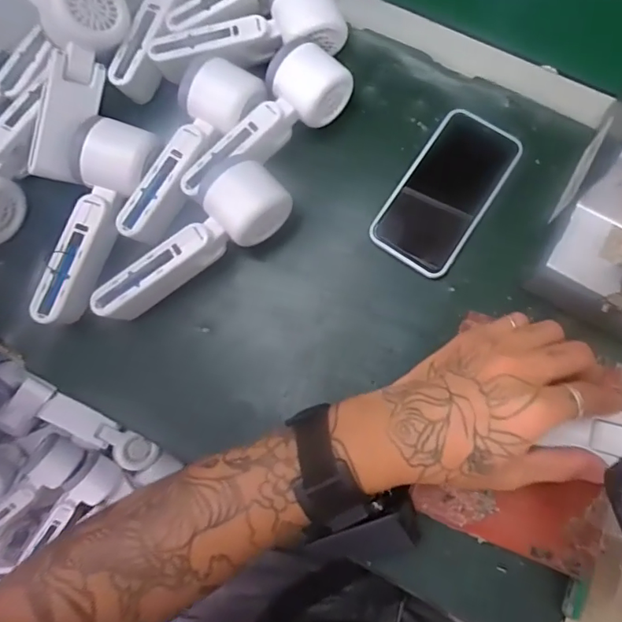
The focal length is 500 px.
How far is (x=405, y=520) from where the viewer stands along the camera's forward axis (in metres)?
0.320

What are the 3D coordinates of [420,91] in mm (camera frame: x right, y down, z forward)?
(103, -202, 435)

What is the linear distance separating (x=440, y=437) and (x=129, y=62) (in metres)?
0.391

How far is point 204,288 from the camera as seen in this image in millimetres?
436

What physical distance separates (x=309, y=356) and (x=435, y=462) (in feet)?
0.506

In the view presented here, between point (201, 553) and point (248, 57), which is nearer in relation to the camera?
point (201, 553)

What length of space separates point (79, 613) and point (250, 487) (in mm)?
106

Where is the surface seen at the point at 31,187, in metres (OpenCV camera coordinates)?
(-0.234, -0.109, 0.468)

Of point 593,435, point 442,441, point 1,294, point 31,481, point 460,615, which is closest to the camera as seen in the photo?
point 442,441

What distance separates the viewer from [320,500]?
309 millimetres

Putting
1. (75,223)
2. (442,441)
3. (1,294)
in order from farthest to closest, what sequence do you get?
(1,294)
(75,223)
(442,441)

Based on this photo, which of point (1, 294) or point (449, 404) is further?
point (1, 294)

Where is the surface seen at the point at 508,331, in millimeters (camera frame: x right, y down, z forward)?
(131, 13, 317)

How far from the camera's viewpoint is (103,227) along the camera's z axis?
1.366ft

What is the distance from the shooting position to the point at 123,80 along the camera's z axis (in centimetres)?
43.5

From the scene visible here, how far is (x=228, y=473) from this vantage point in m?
0.326

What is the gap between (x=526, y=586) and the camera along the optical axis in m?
0.360

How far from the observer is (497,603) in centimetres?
36.2

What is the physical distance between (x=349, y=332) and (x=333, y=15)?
0.271 metres

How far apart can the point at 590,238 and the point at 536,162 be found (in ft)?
0.404

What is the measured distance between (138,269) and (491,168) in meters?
0.301

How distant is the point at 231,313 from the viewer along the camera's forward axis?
0.430 metres
